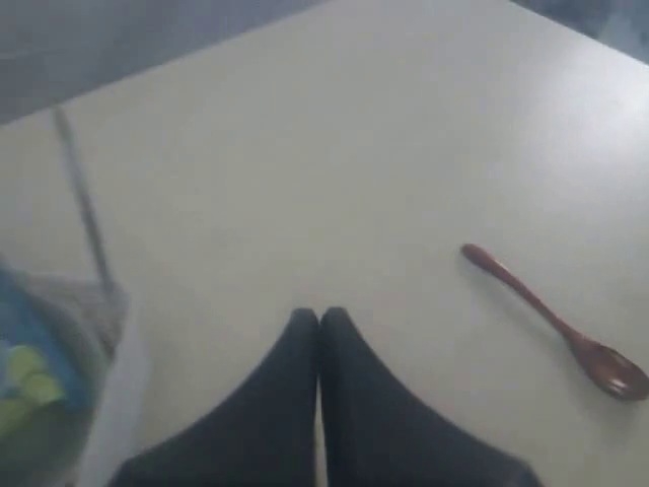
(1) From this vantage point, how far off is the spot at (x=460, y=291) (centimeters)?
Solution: Around 44.9 cm.
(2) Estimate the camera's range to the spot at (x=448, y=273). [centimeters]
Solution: Around 46.1 cm.
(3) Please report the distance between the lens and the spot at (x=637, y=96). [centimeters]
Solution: Around 67.8 cm.
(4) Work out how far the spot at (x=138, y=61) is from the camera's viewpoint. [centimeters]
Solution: Around 86.1 cm.
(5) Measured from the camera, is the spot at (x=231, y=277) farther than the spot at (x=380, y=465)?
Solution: Yep.
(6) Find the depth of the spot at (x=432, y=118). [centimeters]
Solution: Around 61.7 cm.
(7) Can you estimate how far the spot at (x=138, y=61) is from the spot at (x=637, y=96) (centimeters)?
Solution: Around 76.8 cm.
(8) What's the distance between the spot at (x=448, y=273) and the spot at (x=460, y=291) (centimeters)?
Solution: Around 2.1 cm.
